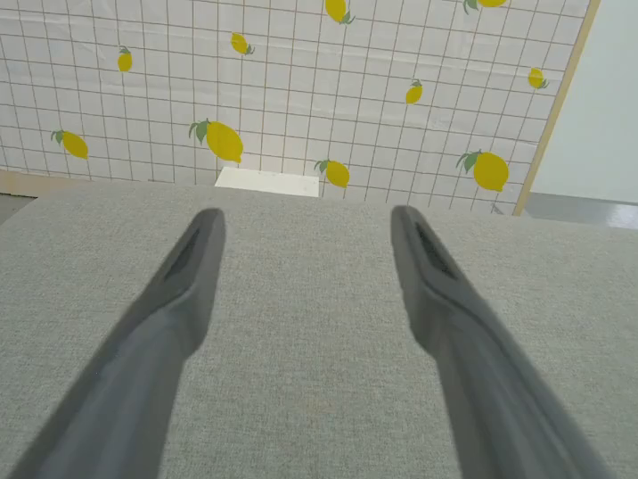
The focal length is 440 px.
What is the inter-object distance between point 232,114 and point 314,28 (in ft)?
0.813

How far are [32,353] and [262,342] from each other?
0.144 metres

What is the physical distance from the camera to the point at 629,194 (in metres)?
1.219

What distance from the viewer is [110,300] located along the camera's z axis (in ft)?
1.017

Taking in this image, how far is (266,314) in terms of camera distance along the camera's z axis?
30.9cm

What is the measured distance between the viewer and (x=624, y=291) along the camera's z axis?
38.1 centimetres

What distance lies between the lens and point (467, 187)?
1009mm

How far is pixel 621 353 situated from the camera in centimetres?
31.7

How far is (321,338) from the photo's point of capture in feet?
0.968

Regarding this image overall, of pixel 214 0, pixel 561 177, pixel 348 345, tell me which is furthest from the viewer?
pixel 561 177

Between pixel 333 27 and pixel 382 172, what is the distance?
333mm

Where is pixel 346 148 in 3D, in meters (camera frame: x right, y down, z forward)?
(0.059, -0.201, 0.959)

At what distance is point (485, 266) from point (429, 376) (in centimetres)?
14.8

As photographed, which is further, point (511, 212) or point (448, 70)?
point (511, 212)

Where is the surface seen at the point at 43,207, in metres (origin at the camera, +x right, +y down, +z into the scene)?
(-0.278, -0.032, 0.422)

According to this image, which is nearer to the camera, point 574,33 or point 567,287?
point 567,287

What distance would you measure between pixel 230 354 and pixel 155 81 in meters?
0.773

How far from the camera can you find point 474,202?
40.24 inches

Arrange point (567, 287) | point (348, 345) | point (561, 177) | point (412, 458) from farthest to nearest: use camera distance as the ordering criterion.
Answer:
point (561, 177)
point (567, 287)
point (348, 345)
point (412, 458)

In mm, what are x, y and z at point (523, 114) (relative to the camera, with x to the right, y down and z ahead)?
(424, -260, 913)

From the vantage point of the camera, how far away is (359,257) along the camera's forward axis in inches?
14.95

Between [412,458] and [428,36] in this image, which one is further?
[428,36]

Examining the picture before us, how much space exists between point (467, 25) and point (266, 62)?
1.295ft
